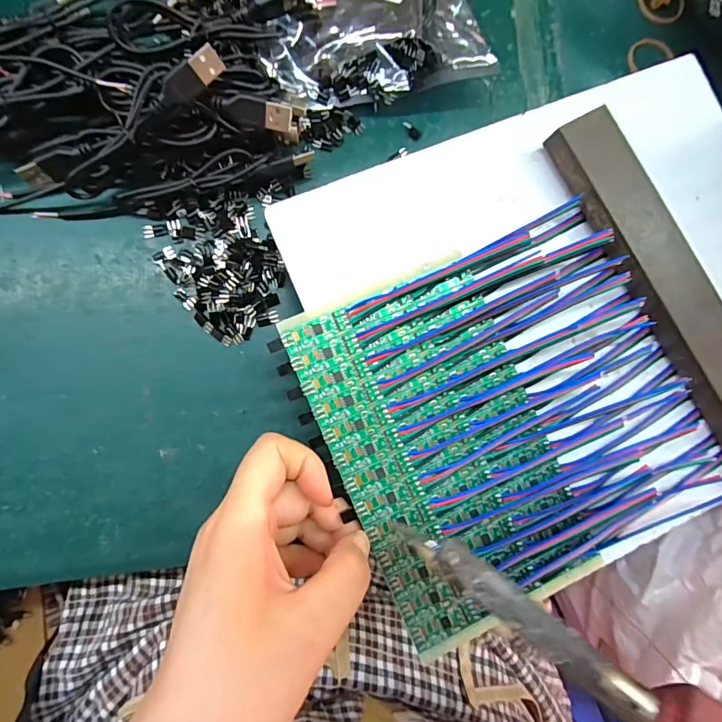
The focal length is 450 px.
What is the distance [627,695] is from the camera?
160mm

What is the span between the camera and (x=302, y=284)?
0.212m

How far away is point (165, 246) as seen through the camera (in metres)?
0.235

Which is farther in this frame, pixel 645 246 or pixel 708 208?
pixel 708 208

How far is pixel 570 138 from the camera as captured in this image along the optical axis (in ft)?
0.709

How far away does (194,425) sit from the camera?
0.234 m

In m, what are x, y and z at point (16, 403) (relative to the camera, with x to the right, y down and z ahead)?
(-0.173, 0.021, 0.220)

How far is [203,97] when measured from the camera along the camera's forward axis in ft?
0.680

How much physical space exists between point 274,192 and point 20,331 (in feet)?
0.491

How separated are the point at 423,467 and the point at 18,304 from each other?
0.219m

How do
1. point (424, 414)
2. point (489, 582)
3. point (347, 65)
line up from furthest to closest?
point (347, 65)
point (424, 414)
point (489, 582)

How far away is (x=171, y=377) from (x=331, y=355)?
8.8cm

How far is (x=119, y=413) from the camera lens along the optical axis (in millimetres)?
226

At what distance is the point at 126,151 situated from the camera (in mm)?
226

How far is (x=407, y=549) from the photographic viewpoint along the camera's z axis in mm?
211

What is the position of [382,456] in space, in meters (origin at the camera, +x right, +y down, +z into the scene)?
(0.009, 0.044, 0.212)

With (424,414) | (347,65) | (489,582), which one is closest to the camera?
(489,582)

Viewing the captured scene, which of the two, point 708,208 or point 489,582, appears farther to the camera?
point 708,208

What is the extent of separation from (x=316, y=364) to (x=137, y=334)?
0.099 meters

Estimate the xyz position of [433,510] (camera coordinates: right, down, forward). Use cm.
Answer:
(3.3, 6.8, 21.4)

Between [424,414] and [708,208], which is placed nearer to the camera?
[424,414]

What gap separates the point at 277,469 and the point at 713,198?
267mm

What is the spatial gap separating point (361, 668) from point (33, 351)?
0.831ft
